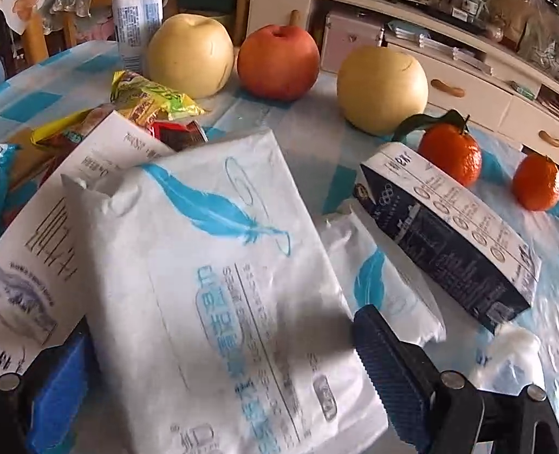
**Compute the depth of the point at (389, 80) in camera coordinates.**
9.3 in.

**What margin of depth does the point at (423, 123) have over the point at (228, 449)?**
6.2 in.

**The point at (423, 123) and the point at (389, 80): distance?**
1.7 in.

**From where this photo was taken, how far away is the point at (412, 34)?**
41.1 in.

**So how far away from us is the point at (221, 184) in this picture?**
4.6 in.

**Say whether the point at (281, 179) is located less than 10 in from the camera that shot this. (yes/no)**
Yes.

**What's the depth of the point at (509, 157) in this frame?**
12.0 in.

